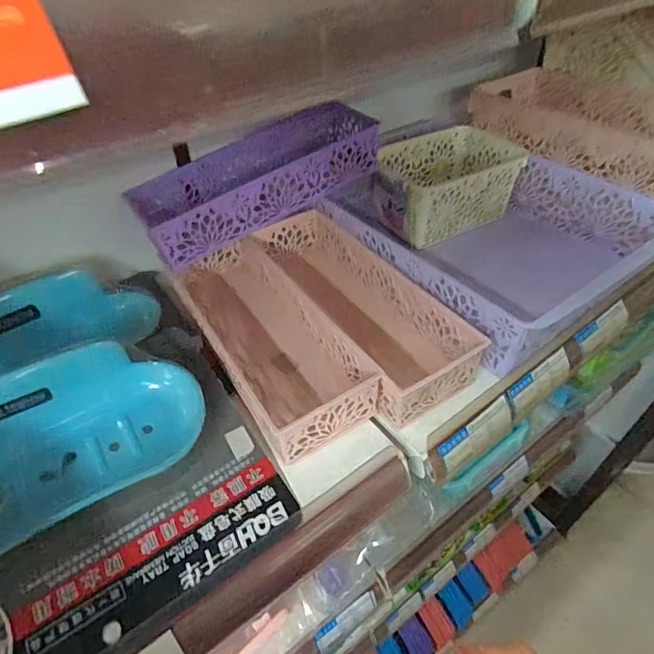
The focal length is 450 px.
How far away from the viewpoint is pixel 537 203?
53.1 cm

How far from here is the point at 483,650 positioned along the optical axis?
0.41m

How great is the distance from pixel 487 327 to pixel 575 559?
1165 mm

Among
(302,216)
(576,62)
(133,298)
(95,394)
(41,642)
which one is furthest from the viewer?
(576,62)

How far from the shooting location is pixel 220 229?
1.394 ft

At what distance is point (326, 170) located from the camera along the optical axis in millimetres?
456

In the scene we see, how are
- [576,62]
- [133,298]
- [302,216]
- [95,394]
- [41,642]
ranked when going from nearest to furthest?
[41,642], [95,394], [133,298], [302,216], [576,62]

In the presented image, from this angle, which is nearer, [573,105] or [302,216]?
[302,216]

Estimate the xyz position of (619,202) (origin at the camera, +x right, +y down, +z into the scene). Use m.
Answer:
(0.299, -0.127, 0.460)

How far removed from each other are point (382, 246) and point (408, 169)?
179 millimetres

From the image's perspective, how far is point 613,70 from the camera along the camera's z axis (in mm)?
526

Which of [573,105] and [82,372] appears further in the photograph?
[573,105]

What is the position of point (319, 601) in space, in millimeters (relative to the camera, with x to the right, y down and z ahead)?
(-8, 307, 505)

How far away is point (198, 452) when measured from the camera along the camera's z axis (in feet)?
1.10

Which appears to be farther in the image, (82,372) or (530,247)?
(530,247)

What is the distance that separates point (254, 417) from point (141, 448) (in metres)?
0.09

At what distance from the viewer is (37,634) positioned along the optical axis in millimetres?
259

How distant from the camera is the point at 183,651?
0.26 m

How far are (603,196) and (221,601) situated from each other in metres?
0.51

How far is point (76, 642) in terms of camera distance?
25.7 cm

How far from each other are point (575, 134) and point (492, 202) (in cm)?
10.3

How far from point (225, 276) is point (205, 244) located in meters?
0.07

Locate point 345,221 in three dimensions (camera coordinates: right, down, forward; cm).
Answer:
(1.9, -10.7, 46.0)
